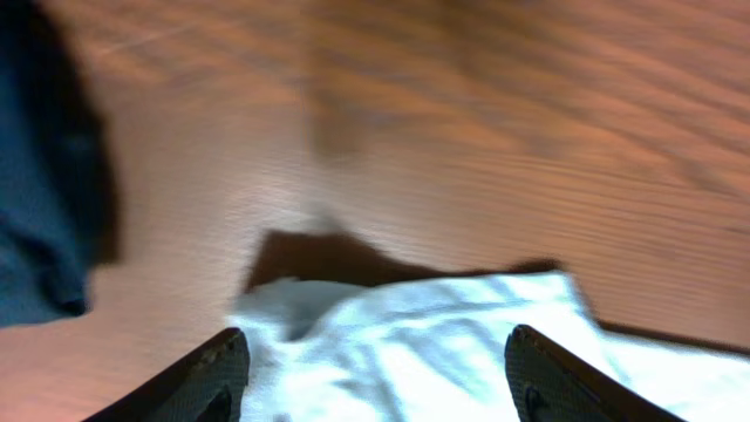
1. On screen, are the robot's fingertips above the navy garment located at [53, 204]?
no
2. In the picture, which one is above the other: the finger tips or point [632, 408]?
the finger tips
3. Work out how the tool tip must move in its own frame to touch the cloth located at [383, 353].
right: 0.4 cm, down: 7.7 cm and forward: 7.1 cm
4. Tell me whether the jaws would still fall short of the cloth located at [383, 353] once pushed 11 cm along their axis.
no
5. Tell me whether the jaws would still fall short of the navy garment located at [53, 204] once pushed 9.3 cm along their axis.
no
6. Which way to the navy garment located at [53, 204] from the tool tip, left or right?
left
